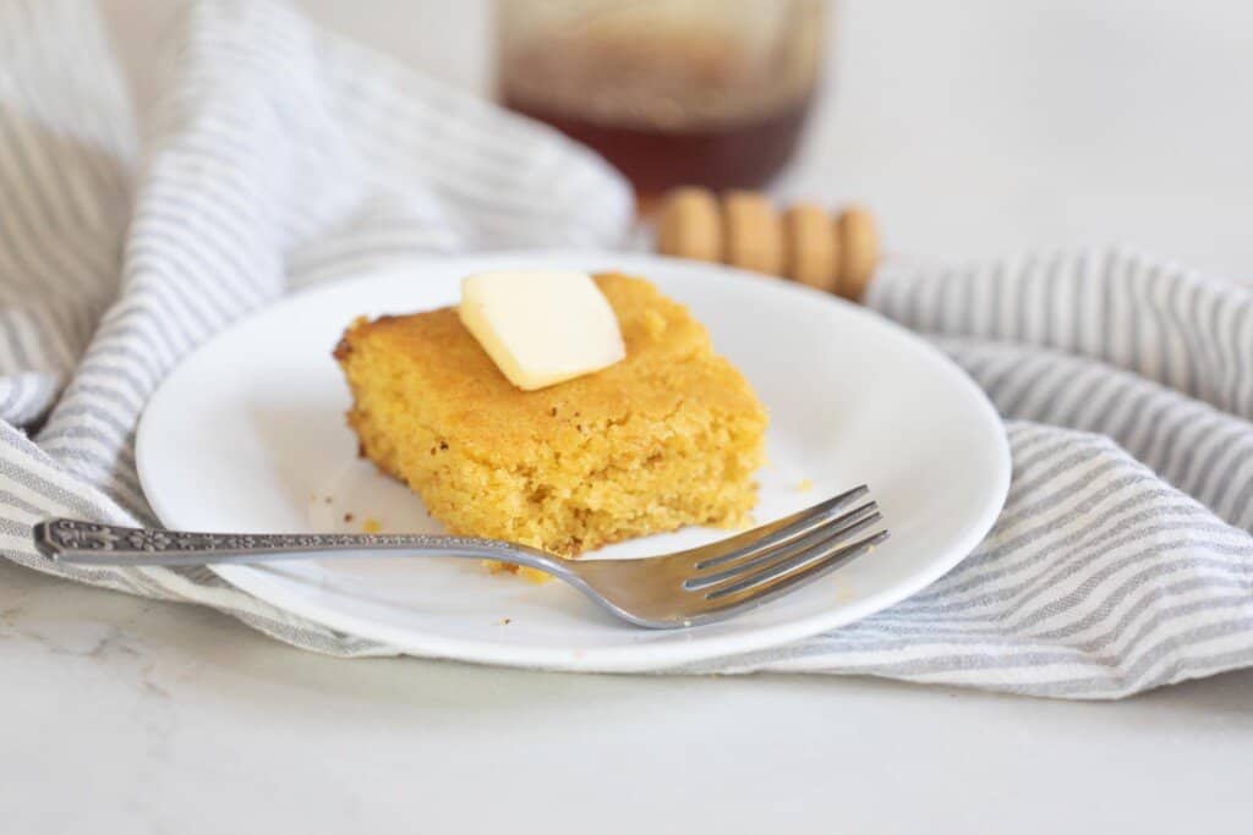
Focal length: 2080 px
width across the slice of cornbread at x=561, y=432:
56 mm
the silver fork at x=597, y=580 major axis length:
160 mm
width of the pat of butter at x=541, y=324:
25 mm
measured distance the wooden honey dipper at x=772, y=237 to the pat of butter at x=541, y=324:
131 mm
